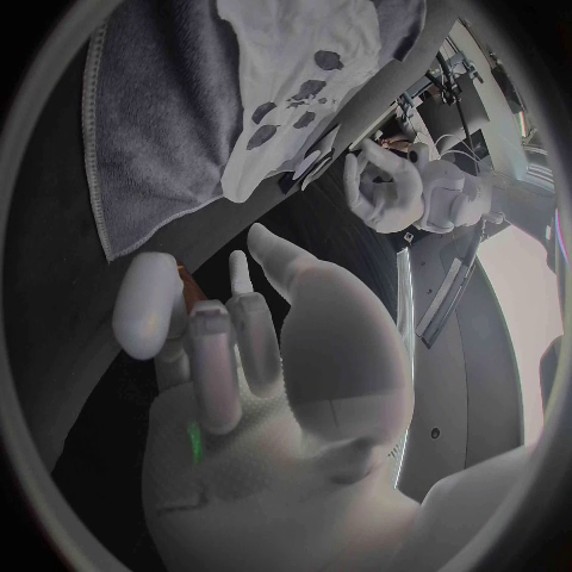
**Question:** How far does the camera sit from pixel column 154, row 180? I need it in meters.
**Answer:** 0.084 m

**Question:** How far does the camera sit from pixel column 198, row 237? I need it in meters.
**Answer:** 0.233 m

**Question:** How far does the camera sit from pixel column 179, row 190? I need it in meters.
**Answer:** 0.114 m

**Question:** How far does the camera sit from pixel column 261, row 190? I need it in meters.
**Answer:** 0.293 m

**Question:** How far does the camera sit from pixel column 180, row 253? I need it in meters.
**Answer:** 0.217 m

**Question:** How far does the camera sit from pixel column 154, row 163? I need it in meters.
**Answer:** 0.074 m

